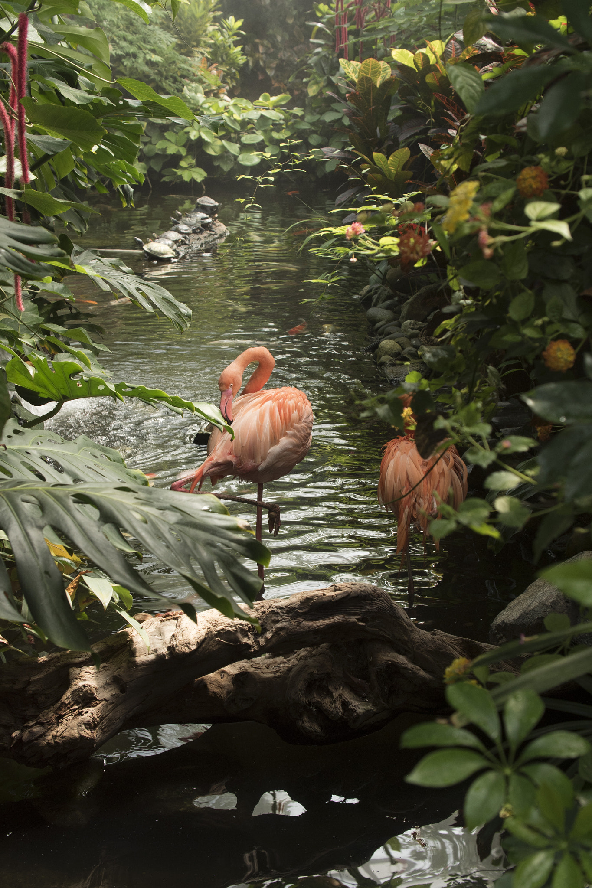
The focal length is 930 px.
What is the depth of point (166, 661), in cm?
245.5
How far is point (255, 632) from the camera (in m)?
2.551
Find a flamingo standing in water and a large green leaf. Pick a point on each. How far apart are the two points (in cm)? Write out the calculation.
Flamingo standing in water: at (254, 429), depth ≈ 342.9 cm
Large green leaf: at (95, 383), depth ≈ 225.9 cm
Offset across the image ≈ 34.5 cm
Depth offset = 342.9 - 225.9 = 117.0 cm
Distance = √(offset across the image² + depth offset²) = √(34.5² + 117.0²) = 122.0 cm
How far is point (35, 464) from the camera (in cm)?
223.4
